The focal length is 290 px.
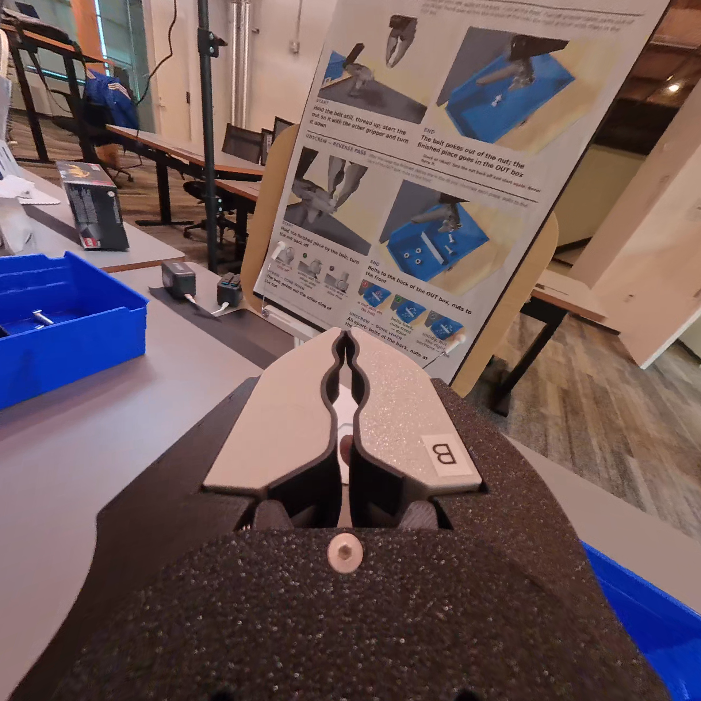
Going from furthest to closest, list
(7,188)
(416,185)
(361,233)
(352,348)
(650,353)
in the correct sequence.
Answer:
(650,353) > (7,188) > (361,233) > (416,185) > (352,348)

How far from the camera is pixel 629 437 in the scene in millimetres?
1931

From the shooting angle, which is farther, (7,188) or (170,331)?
(7,188)

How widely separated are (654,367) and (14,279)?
4.615 m

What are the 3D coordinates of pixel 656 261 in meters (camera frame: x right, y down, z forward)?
(3.414, -0.987, 3.280)

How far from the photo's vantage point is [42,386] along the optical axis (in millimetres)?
382

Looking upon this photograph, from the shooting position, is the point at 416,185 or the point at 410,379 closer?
the point at 410,379

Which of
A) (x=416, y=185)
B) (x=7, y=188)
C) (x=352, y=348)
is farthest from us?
(x=7, y=188)

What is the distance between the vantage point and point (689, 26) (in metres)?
3.566

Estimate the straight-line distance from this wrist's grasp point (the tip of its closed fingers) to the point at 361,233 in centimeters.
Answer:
22.4

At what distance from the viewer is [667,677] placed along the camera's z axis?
27.4 cm

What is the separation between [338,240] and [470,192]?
0.473 feet

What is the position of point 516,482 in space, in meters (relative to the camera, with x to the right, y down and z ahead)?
(0.037, 0.029, 0.066)

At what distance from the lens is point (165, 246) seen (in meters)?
0.828

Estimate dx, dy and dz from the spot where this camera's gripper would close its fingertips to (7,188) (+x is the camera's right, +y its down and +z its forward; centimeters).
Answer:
(-70.8, -32.7, 46.5)

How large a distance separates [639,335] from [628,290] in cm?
59.1

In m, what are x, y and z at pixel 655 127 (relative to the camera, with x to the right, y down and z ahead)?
(4.764, -3.485, 4.598)

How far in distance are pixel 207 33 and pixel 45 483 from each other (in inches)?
31.84

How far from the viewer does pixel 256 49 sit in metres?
4.546

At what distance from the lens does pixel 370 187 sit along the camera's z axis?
1.046 feet

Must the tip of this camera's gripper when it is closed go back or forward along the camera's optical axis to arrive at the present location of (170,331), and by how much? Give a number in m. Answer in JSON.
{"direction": "forward", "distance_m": 0.414}

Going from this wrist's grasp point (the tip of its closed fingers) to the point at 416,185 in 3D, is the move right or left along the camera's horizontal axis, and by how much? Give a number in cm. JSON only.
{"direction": "right", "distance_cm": 6.8}

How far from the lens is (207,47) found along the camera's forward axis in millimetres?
592

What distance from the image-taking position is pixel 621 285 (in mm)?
3503

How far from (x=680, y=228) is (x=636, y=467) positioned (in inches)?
119.33

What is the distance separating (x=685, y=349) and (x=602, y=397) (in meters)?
3.126

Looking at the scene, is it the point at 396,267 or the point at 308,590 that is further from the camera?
the point at 396,267
